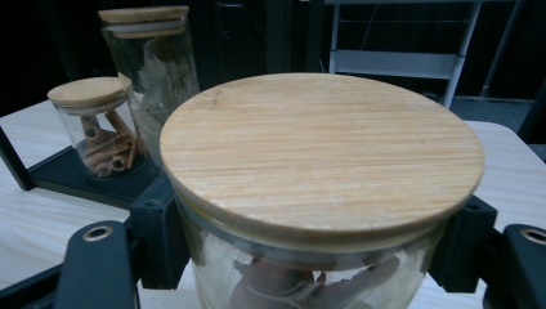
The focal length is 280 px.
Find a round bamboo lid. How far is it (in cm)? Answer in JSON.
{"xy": [322, 160], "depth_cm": 6.0}
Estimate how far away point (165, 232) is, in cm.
6.8
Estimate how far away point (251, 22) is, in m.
1.817
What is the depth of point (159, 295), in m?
0.198
